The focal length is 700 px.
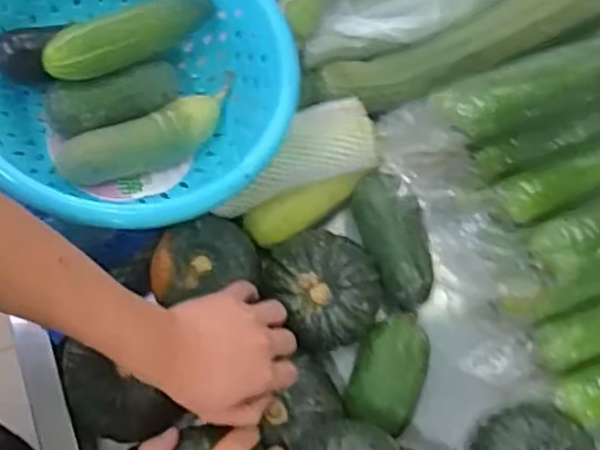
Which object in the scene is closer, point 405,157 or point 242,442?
point 242,442

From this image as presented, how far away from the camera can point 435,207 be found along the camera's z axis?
2.380 feet

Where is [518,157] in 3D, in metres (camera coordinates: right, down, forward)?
(0.198, -0.066, 0.706)

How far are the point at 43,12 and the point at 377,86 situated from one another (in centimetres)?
35.5

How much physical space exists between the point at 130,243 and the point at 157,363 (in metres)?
0.193

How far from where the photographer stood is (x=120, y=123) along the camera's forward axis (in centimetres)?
65.0

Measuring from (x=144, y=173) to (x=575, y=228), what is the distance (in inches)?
15.32

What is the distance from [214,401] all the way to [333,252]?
19.7 centimetres

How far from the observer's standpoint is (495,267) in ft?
2.300

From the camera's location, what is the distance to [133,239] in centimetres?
69.5

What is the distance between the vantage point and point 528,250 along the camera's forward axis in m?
0.679

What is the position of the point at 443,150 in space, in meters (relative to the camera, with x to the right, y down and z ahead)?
(0.129, -0.072, 0.689)

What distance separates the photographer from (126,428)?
674mm

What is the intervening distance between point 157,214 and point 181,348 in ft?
0.349

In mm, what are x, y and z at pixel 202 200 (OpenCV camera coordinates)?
(-81, -20, 572)

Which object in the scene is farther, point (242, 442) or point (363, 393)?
point (363, 393)

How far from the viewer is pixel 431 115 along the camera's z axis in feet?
2.220

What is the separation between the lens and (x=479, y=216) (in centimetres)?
70.5

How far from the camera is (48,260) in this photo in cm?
44.5

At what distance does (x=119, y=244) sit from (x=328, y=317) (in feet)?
0.707
